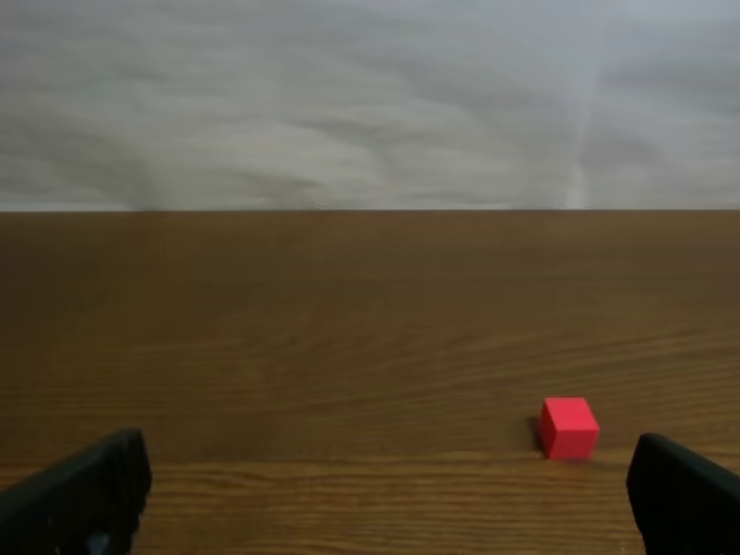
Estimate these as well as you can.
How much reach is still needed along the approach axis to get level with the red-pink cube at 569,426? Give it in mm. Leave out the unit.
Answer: 166
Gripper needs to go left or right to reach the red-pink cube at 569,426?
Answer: right
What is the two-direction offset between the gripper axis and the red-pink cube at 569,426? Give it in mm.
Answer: right: 103; down: 140
